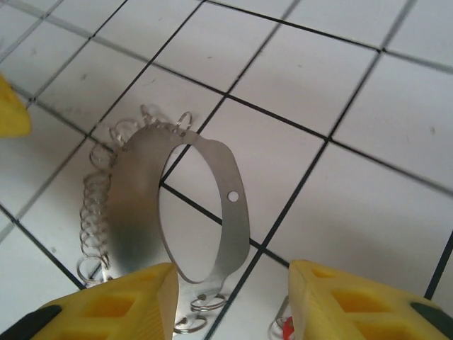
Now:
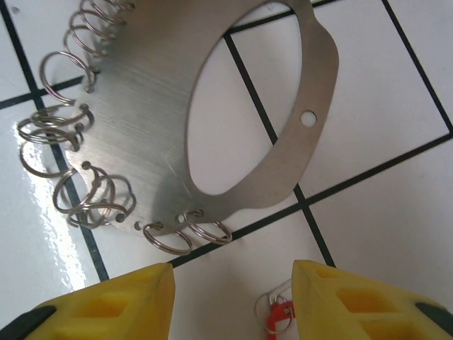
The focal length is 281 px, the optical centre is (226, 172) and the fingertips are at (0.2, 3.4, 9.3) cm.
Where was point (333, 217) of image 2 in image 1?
[285, 244]
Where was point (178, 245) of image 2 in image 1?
[201, 325]
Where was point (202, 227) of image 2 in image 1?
[209, 304]
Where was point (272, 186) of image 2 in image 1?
[236, 248]
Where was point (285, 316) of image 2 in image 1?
[291, 329]
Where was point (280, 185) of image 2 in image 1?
[240, 244]
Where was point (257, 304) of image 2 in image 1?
[271, 331]
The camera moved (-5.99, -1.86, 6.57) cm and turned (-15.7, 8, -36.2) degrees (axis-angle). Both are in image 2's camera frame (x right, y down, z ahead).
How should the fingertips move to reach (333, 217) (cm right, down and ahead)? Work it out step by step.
Same point in image 1: (285, 244)
Lens distortion: small
With the camera's turn undone = (285, 244) rotated by (15.7, -8, 36.2) degrees = (218, 178)
Disparity in x = 218 - 333 = -115 px
Pixels from centre = 218 - 226 = -8 px
Depth = (focal length * move right - pixels from centre * move ahead) / disparity = (281 * (-5.99) - (-8) * 6.57) / (-115) = (-1683.19 - (-52.56)) / (-115) = -1630.63 / (-115) = 14.2 cm
Right of the camera = (x - centre x) * depth / focal length = (333 - 226) * 14.2 / 281 = 5.4 cm
Down from the camera = (y - centre y) * depth / focal length = (217 - 172) * 14.2 / 281 = 2.3 cm
Offset = (right, down, depth) - fingertips = (5.4, 2.3, 14.2) - (0.2, 3.4, 9.3) = (5.2, -1.1, 4.9) cm
Would closing now pinch that exact spot? no
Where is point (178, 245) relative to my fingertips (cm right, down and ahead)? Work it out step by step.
Same point in image 1: (201, 325)
Lens distortion: small
With the camera's turn undone = (201, 325) rotated by (15.7, -8, 36.2) degrees = (107, 192)
Disparity in x = 107 - 178 = -71 px
Pixels from centre = 107 - 226 = -119 px
Depth = (focal length * move right - pixels from centre * move ahead) / disparity = (281 * (-5.99) - (-119) * 6.57) / (-71) = (-1683.19 - (-781.83)) / (-71) = -901.36 / (-71) = 12.7 cm
Right of the camera = (x - centre x) * depth / focal length = (178 - 226) * 12.7 / 281 = -2.2 cm
Down from the camera = (y - centre y) * depth / focal length = (245 - 172) * 12.7 / 281 = 3.3 cm
Offset = (right, down, depth) - fingertips = (-2.2, 3.3, 12.7) - (0.2, 3.4, 9.3) = (-2.4, -0.1, 3.4) cm
Would closing now pinch that exact spot? no
